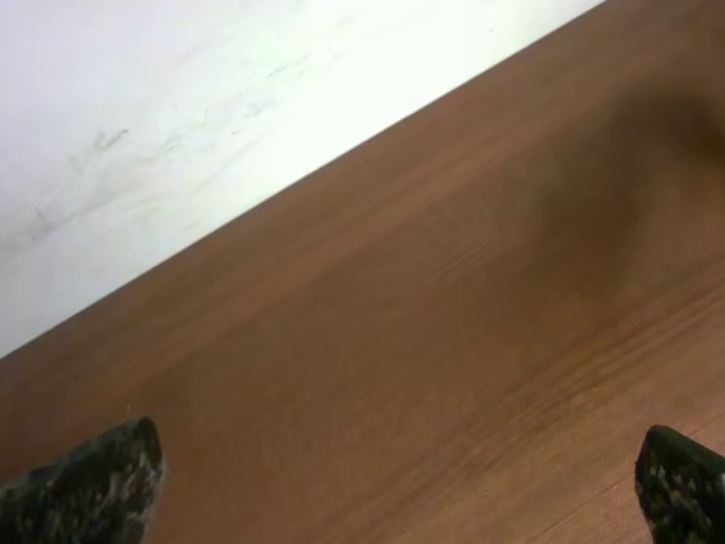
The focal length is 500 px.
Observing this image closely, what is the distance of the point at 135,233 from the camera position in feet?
2.040

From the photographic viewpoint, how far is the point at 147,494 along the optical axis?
9.4 centimetres

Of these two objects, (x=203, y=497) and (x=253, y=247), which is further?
(x=253, y=247)

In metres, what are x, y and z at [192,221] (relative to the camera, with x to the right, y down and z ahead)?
(-0.210, -0.063, 0.643)

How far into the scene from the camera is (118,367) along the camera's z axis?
60.0 cm

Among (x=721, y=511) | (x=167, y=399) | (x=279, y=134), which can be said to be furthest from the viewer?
(x=279, y=134)

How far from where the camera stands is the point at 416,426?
454mm

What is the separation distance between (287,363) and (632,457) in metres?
0.336

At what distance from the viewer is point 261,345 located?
554mm

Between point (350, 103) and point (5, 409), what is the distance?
0.547 meters

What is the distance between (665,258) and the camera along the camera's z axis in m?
0.456

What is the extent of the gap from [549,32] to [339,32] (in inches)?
12.48

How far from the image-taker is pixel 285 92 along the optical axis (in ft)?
1.878

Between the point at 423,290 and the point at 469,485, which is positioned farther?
the point at 423,290

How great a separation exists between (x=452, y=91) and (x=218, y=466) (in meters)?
0.536

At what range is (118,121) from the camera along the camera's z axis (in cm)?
52.1

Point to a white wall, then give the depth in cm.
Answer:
[147, 134], 54.2 cm

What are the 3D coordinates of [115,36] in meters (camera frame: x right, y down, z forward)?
(-0.220, -0.212, 0.466)
